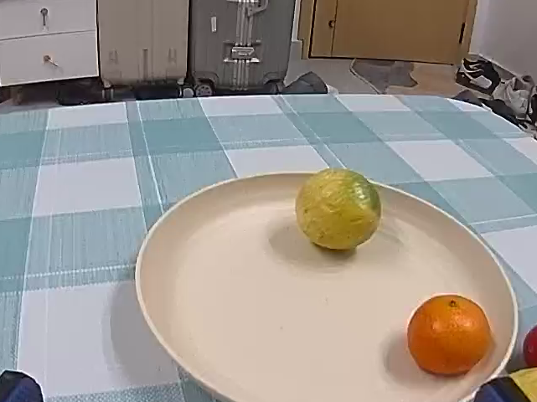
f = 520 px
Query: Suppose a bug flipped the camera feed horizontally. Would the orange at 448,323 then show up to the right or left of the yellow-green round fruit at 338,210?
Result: left
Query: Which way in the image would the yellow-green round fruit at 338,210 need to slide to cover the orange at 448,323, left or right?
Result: right
